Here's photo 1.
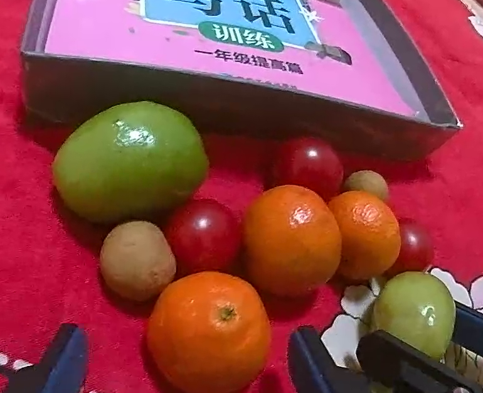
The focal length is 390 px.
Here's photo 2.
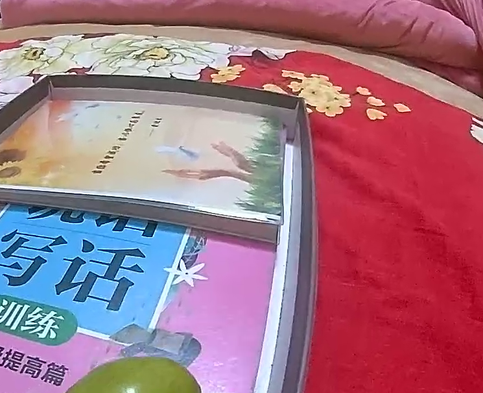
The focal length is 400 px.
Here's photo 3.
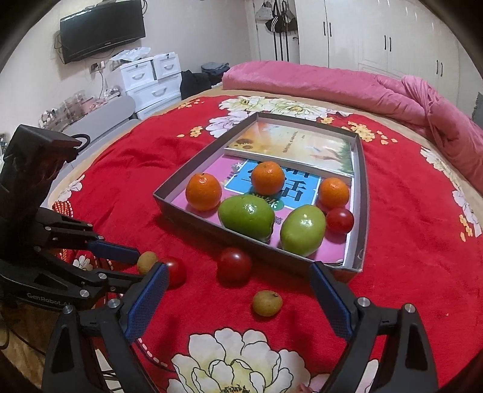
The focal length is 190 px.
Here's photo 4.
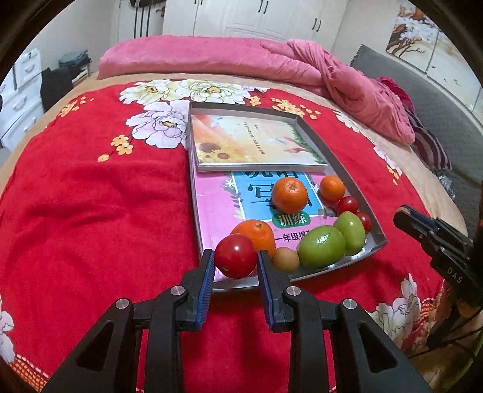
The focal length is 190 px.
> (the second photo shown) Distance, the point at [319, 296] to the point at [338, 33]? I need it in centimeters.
My estimate is 56.4 centimeters.
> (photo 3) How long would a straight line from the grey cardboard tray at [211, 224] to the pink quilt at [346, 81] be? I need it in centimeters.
Looks like 77.1 centimeters.
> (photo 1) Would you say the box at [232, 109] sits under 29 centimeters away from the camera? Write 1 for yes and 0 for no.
1
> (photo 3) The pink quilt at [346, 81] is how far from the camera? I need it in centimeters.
Roughly 50.4 centimeters from the viewpoint.
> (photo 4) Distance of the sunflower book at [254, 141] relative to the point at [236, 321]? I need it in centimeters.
The distance is about 24.1 centimeters.
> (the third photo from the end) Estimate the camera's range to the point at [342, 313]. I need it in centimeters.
Approximately 17.8 centimeters.
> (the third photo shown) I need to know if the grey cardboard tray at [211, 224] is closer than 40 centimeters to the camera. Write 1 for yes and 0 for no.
1
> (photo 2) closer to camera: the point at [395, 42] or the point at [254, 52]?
That would be the point at [254, 52].
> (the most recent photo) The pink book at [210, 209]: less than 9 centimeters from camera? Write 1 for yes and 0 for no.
0
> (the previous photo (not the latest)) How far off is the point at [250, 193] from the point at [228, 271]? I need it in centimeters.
approx 11.0 centimeters
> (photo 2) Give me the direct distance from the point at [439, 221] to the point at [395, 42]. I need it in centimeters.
49.7 centimeters
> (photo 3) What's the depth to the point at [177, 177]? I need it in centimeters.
The depth is 22.9 centimeters.
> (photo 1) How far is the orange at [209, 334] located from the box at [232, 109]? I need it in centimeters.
I'd say 9.1 centimeters.
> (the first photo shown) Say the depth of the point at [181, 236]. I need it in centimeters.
13.2 centimeters, roughly.
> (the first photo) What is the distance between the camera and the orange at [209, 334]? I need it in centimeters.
Roughly 10.4 centimeters.
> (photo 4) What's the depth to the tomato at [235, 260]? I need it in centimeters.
11.0 centimeters, roughly.
